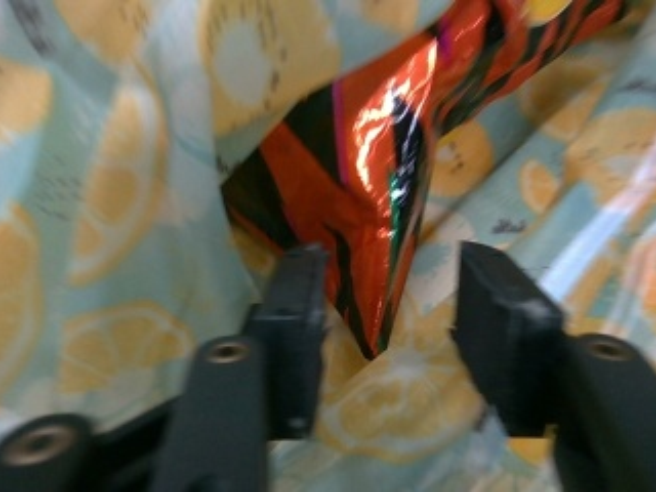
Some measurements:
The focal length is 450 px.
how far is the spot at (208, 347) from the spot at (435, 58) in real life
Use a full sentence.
Going straight from the spot at (435, 58) to the spot at (208, 347) covers 94 millimeters.
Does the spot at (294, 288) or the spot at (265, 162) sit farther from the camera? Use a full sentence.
Between the spot at (294, 288) and the spot at (265, 162), the more distant from the lens is the spot at (265, 162).
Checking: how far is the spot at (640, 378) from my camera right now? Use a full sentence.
The spot at (640, 378) lies at roughly 58 millimeters from the camera.
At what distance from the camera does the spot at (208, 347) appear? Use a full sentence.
The spot at (208, 347) is at a depth of 70 millimeters.
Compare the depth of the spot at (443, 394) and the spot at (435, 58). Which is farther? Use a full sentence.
Measured from the camera, the farther of the spot at (443, 394) and the spot at (435, 58) is the spot at (443, 394).
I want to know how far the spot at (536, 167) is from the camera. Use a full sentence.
Looking through the camera, the spot at (536, 167) is about 187 millimeters away.
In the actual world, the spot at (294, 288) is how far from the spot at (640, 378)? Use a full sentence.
As the crow flies, the spot at (294, 288) to the spot at (640, 378) is 57 millimeters.
